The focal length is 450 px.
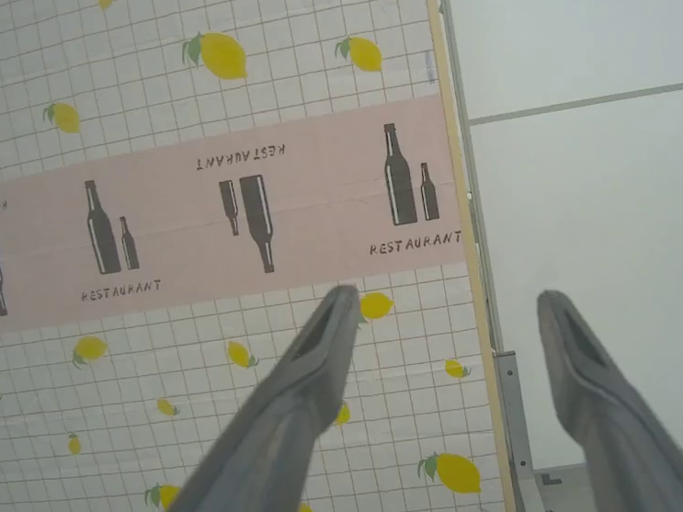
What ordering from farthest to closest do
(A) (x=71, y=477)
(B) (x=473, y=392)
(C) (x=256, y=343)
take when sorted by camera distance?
(A) (x=71, y=477)
(C) (x=256, y=343)
(B) (x=473, y=392)

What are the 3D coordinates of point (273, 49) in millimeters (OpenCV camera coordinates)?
(-119, -378, 869)

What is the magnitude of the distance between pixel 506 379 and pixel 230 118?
78.1 cm

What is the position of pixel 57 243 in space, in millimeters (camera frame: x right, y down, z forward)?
(-556, -25, 1022)

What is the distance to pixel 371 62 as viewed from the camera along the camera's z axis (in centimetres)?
82.7

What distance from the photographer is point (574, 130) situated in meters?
0.898

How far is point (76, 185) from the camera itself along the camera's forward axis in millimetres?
996

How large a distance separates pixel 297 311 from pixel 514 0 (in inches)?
30.78

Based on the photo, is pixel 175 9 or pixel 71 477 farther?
pixel 71 477

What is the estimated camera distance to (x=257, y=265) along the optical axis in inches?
36.34

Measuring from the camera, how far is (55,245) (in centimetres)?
102.4

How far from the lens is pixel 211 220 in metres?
0.935

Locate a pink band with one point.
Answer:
(165, 223)

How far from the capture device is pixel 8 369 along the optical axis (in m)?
1.093

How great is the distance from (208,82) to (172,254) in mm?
335

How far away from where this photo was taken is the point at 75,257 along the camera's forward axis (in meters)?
1.016

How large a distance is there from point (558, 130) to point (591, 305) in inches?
15.40

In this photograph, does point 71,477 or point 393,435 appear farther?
point 71,477
